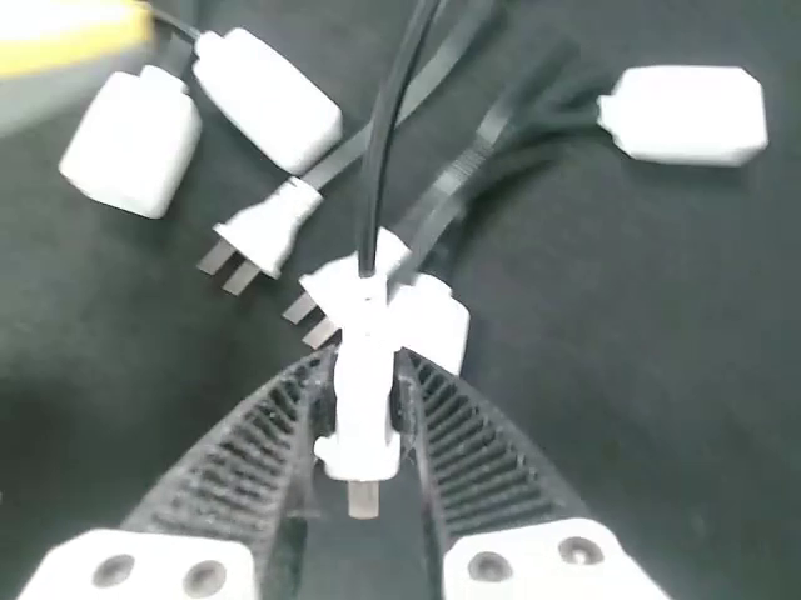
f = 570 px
Does the oblong socket fit in 0.02 m of space side to side? (Y/N)
Answer:
N
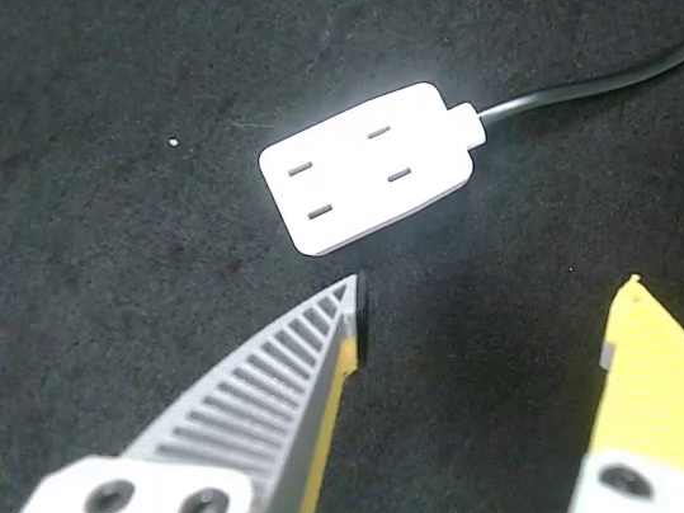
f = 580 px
Does the outlet fit in 0.08 m of space side to side? (Y/N)
Answer:
Y
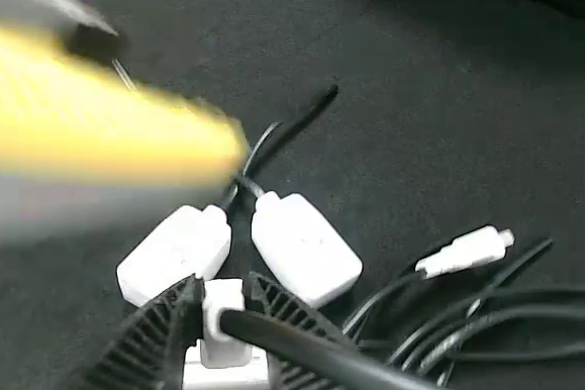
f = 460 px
Does the long white plug @ 306,245 fit in 0.02 m of space side to side? (Y/N)
Answer:
N
